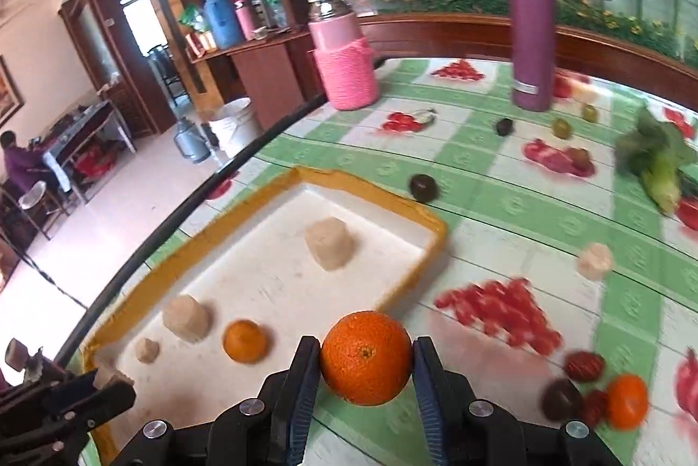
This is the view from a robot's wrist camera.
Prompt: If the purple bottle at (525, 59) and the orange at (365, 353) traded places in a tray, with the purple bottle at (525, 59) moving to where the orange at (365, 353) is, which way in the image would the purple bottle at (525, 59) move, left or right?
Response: Left.

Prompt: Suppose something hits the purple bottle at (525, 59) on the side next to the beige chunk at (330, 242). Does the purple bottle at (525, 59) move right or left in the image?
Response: Right.

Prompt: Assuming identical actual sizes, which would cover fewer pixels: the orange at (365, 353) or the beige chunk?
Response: The beige chunk.

